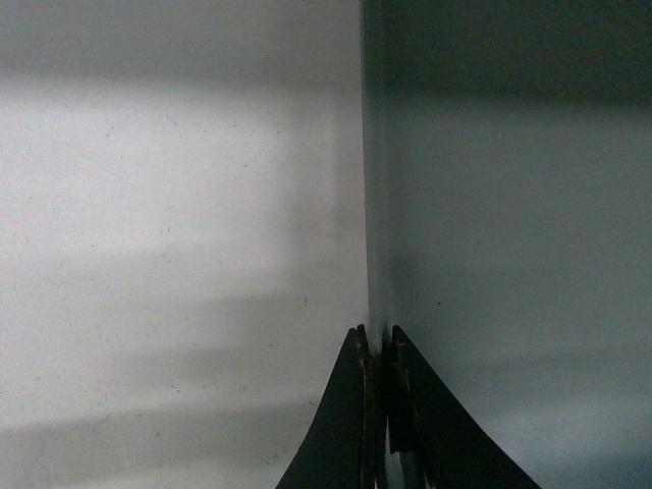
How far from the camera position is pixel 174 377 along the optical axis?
0.100 metres

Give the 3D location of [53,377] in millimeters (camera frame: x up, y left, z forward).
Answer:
(-30, 67, 96)

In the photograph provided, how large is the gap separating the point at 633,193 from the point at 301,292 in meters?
0.103

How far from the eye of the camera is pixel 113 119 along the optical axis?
106mm

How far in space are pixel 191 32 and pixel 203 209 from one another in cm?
4.9

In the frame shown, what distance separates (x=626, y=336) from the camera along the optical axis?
0.374 ft

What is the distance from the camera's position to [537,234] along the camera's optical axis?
0.112m

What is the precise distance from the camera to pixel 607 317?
113 millimetres

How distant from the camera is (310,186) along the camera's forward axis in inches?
4.33

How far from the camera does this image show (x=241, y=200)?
0.353 feet

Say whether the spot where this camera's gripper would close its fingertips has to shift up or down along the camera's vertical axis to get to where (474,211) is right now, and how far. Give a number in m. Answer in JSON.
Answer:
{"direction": "up", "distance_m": 0.033}

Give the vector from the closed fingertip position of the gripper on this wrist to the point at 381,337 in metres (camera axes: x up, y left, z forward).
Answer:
(0.003, -0.002, -0.008)

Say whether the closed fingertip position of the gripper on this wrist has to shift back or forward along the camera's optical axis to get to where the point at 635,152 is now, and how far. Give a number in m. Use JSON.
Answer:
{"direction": "forward", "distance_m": 0.025}

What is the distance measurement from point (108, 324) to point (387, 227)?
7.3 centimetres

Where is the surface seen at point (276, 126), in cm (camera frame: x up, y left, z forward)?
(3.4, 1.6, 11.1)

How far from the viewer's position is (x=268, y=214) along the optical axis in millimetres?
108

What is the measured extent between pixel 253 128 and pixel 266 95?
0.010m

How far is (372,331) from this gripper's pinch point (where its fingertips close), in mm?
3

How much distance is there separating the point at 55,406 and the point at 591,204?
14.9 cm

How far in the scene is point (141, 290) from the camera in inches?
3.98

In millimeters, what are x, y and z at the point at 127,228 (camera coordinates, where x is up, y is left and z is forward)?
(6, 52, 103)

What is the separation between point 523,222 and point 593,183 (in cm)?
2.7
